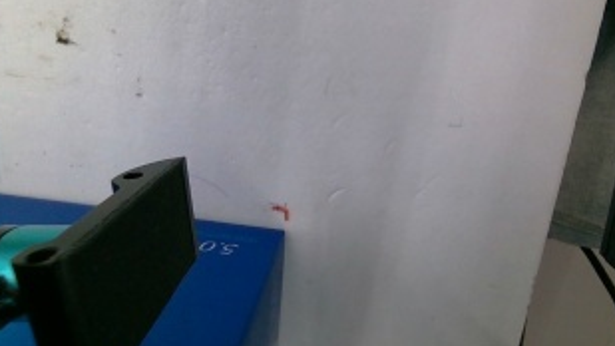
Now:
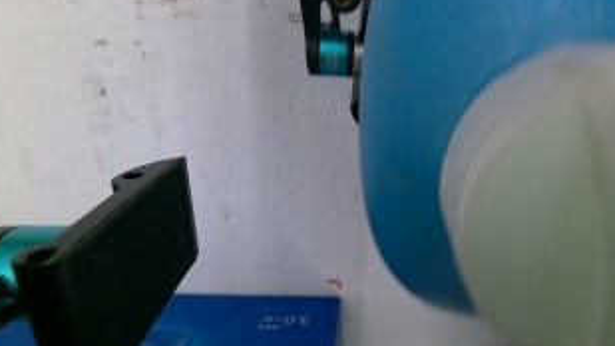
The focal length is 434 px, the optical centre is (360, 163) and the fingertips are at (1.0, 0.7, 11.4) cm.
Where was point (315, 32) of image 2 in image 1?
out of view
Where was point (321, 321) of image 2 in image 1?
[252, 253]
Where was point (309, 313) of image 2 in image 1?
[238, 242]
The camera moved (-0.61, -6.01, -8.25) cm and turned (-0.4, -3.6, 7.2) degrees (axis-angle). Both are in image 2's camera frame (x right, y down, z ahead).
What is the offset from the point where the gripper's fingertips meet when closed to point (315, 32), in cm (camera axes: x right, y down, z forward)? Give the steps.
Match in image 1: out of view, so can't triangulate
Depth ≈ 13.3 cm
Right of the camera = (x − centre x) × depth / focal length = (315 − 360) × 13.3 / 434 = -1.4 cm
Down from the camera = (y − centre y) × depth / focal length = (32 − 163) × 13.3 / 434 = -4.0 cm
Offset = (right, down, depth) − fingertips = (-1.4, -4.0, 13.3) − (1.0, 0.7, 11.4) = (-2.4, -4.7, 1.9) cm
Would closing now pinch that exact spot? no
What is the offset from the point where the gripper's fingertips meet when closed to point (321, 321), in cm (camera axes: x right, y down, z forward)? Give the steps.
Match in image 1: (252, 253)
Lens distortion: small
Without the rotation = (252, 253) rotated by (0.4, 3.6, -7.2) degrees = (292, 260)
Parallax in y = 260 − 321 = -61 px
Pixels from centre = 260 − 163 = 97 px
Depth = (focal length × move down − pixels from centre × move ahead) / parallax = (434 × (-6.01) − 97 × (-8.25)) / (-61) = (-2608.34 − (-800.25)) / (-61) = -1808.09 / (-61) = 29.6 cm
Right of the camera = (x − centre x) × depth / focal length = (321 − 360) × 29.6 / 434 = -2.7 cm
Down from the camera = (y − centre y) × depth / focal length = (321 − 163) × 29.6 / 434 = 10.8 cm
Offset = (right, down, depth) − fingertips = (-2.7, 10.8, 29.6) − (1.0, 0.7, 11.4) = (-3.7, 10.1, 18.2) cm
Would closing now pinch that exact spot? no
